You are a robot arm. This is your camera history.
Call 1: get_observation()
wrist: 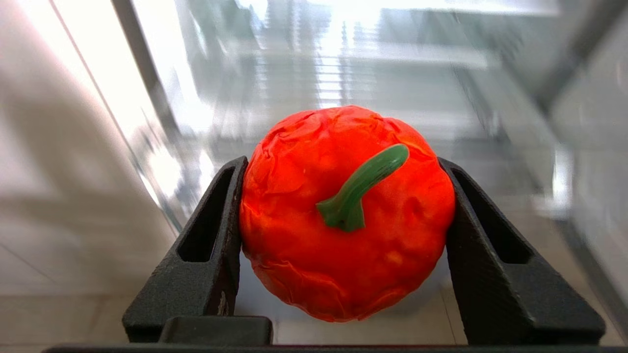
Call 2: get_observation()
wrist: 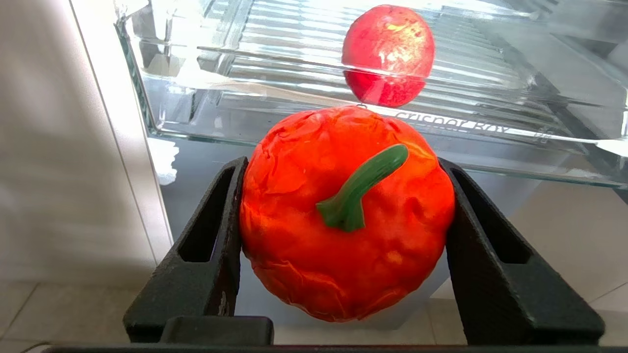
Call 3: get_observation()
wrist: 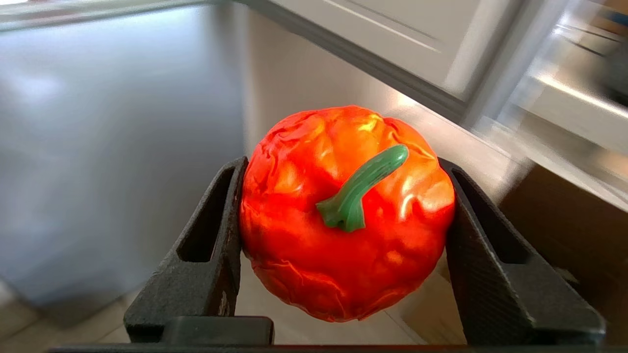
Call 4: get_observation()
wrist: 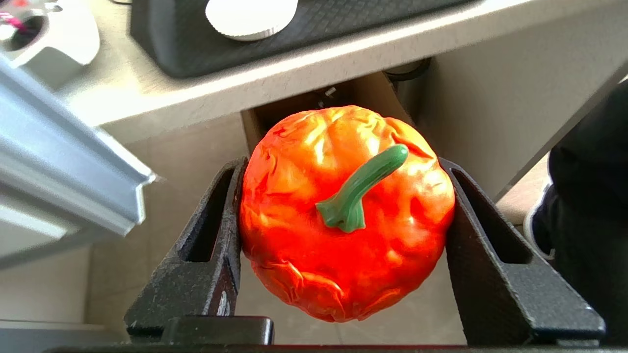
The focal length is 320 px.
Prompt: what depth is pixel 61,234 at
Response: 12.5 inches.

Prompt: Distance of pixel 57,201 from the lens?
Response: 11.1 inches.

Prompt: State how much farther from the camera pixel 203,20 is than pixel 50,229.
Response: 3.7 inches.

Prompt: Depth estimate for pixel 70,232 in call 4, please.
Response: 12.7 inches.

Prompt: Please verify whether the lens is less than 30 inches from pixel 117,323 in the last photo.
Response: No.

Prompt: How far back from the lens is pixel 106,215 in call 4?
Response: 12.9 inches.

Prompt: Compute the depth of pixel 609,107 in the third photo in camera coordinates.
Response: 15.7 inches.

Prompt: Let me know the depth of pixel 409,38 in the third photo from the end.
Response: 10.8 inches.

